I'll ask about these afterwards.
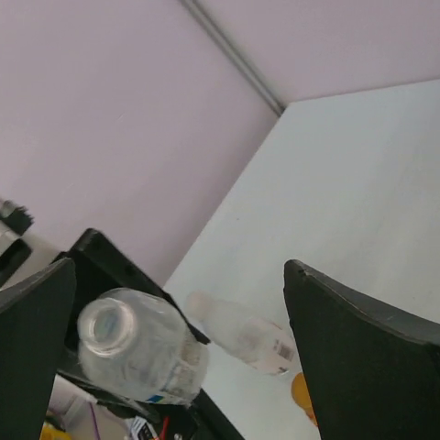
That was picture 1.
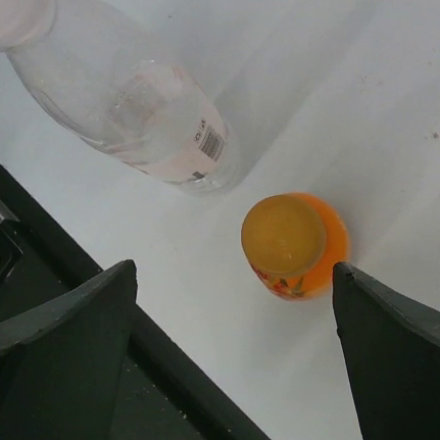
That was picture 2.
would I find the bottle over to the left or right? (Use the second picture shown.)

left

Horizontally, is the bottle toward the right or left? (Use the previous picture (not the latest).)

left

